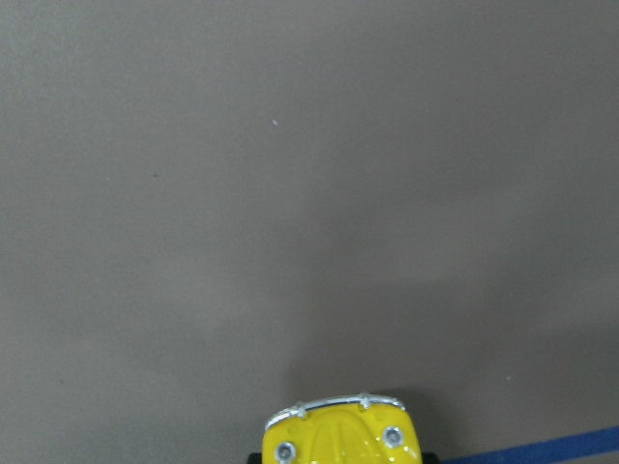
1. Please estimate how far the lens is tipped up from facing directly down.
7°
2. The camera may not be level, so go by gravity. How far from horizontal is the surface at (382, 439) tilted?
48°
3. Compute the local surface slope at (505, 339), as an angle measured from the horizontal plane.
0°
